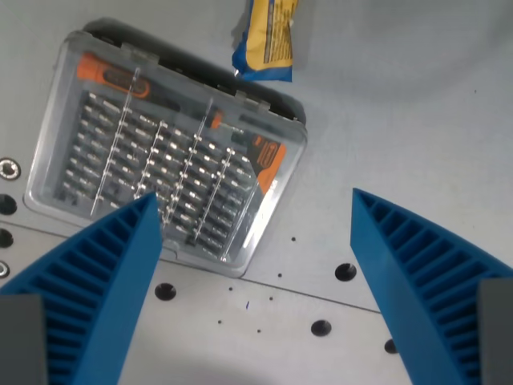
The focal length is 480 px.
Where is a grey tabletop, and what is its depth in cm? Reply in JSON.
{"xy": [401, 120], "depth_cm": 35.3}
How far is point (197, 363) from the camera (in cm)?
44.6
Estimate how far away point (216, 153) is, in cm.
34.0
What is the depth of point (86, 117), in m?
0.33
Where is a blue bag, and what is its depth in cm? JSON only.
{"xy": [267, 42], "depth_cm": 29.9}
